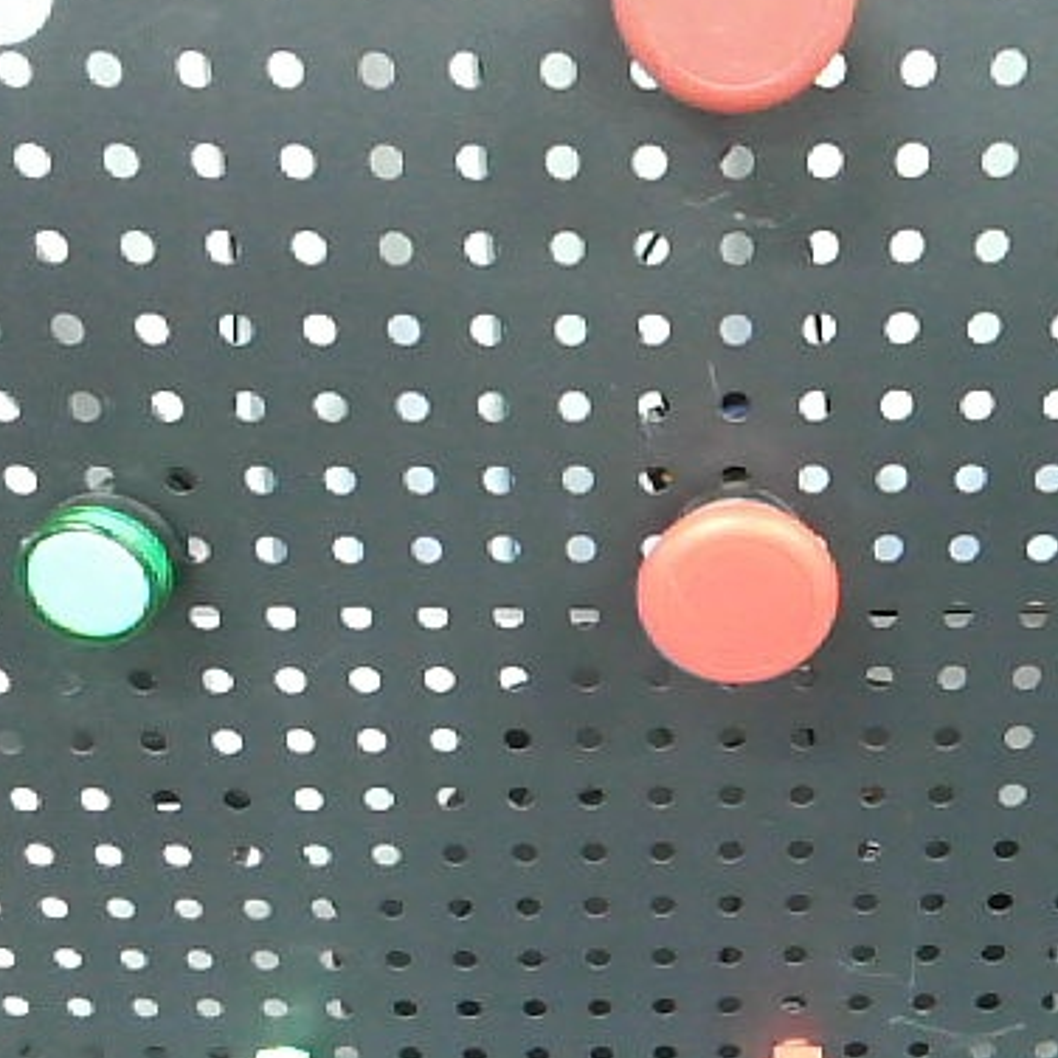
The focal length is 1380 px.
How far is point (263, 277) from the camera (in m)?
0.259
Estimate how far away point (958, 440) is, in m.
0.272
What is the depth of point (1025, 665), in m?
0.295
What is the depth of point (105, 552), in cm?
27.2
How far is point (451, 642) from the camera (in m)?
0.295
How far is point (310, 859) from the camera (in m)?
0.320
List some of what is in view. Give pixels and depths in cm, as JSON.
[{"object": "black perforated pegboard panel", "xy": [347, 229], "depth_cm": 25.5}, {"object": "green round push button", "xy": [94, 572], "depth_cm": 27.3}]
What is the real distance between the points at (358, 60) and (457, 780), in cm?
15.3
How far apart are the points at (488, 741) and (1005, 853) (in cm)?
12.2
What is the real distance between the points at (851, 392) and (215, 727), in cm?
15.6
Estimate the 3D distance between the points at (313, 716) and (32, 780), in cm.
6.8
